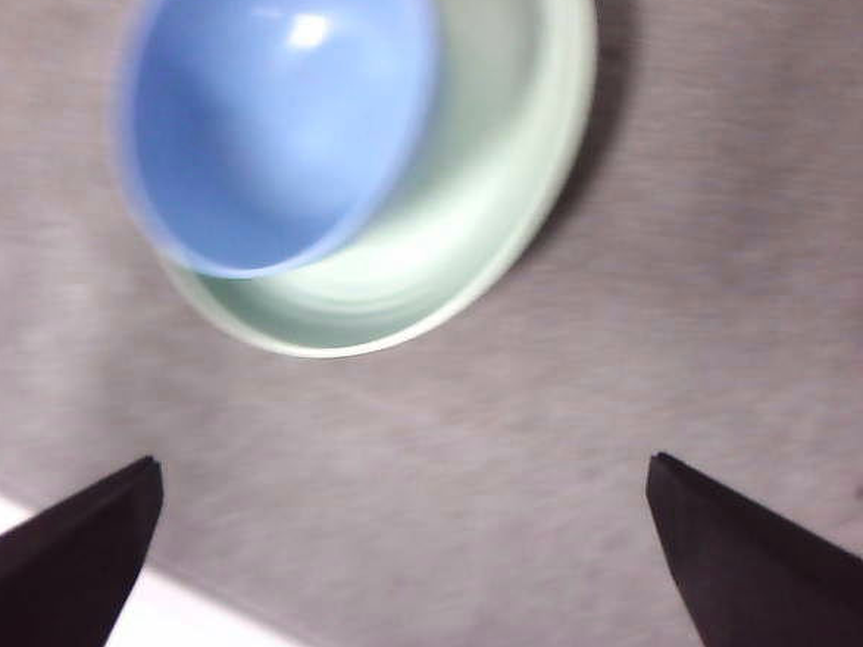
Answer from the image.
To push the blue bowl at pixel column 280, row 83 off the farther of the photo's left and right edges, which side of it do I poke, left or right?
Left
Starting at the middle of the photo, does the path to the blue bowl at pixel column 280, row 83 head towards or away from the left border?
Towards
